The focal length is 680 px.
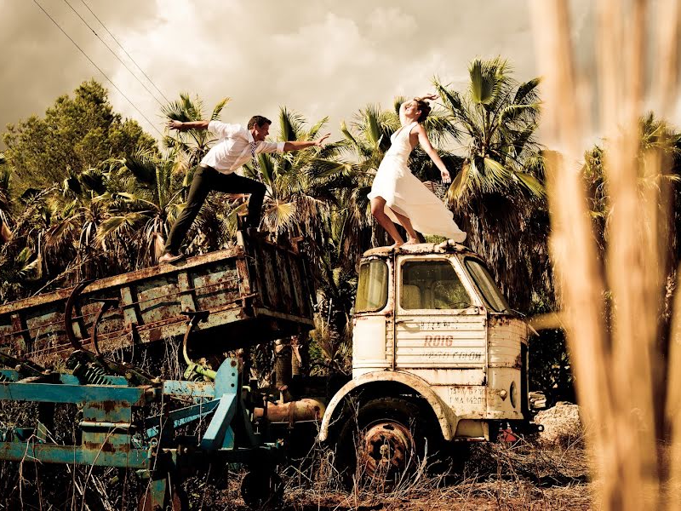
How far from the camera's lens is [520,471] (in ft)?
25.2

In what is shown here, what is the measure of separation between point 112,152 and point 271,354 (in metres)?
24.2

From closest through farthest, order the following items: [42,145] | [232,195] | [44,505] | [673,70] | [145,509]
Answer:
[673,70] → [145,509] → [44,505] → [232,195] → [42,145]

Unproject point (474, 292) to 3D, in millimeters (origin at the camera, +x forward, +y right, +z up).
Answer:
(6797, 1328, -367)

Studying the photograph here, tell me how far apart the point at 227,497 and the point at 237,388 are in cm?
139

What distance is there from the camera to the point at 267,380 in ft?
33.5

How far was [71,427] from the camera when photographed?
226 inches

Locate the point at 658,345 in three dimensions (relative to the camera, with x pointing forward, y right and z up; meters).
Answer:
(0.58, 0.27, -0.08)

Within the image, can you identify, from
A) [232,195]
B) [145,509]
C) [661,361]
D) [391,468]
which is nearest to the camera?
[661,361]

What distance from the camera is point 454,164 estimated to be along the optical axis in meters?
16.5

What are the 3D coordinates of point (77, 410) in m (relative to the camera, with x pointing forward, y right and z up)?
(5.78, -2.23, -1.31)

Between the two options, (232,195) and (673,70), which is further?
(232,195)

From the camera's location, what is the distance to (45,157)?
32.8 m

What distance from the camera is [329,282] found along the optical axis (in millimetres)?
17935

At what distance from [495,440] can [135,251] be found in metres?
12.9

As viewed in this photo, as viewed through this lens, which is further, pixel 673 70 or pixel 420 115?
pixel 420 115

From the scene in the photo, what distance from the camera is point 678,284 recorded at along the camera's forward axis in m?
0.58

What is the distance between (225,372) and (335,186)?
1309 cm

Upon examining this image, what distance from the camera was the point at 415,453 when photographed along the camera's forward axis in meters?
6.34

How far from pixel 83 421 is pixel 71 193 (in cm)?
2079

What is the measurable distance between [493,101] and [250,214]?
34.7 ft

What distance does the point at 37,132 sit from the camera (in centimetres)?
3368

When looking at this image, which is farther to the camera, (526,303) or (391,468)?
(526,303)
